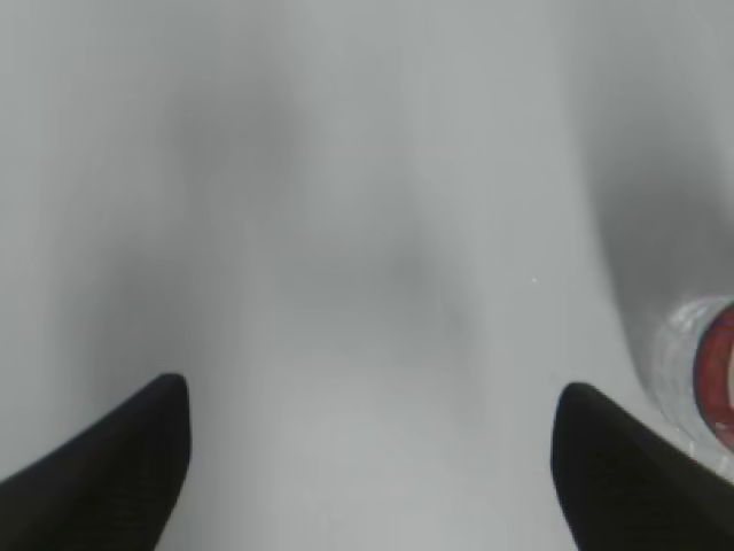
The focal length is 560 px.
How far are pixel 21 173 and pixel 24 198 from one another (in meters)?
0.01

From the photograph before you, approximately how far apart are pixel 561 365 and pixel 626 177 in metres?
0.09

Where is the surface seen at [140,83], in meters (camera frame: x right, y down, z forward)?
(-0.099, -0.076, 0.248)

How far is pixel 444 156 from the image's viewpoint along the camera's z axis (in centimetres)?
24.8

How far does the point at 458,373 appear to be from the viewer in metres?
0.23

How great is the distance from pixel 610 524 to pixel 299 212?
0.567 ft

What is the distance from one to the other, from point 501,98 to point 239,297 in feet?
0.48

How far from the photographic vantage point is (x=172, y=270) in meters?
0.23

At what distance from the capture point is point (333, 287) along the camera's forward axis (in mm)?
236

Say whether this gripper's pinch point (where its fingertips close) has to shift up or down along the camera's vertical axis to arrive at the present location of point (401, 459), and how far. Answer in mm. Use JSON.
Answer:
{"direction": "down", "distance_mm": 49}

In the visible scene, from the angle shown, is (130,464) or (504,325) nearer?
(130,464)

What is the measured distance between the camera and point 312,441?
22.5 centimetres

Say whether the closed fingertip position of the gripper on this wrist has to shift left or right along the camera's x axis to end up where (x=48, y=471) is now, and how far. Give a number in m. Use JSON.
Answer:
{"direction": "left", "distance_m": 0.048}

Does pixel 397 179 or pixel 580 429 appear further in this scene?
pixel 397 179

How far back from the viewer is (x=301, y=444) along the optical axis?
22.4 centimetres

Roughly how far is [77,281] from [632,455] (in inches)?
8.44

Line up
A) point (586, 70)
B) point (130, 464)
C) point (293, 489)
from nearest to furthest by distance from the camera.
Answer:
point (130, 464) → point (293, 489) → point (586, 70)

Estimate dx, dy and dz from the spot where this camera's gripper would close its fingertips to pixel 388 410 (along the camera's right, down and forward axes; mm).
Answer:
(6, 30, 108)

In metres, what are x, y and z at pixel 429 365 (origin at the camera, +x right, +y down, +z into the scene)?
(0.026, 0.045, 0.232)

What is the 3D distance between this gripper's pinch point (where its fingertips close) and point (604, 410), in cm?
4.5

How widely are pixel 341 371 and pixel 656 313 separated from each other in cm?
13.3

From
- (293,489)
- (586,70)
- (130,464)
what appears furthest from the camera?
(586,70)

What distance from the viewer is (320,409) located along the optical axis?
0.23 meters

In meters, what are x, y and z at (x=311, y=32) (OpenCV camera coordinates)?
(-0.025, -0.101, 0.256)

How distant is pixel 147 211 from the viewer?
0.780ft

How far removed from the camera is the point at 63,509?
7.3 centimetres

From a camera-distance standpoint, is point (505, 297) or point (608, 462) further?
point (505, 297)
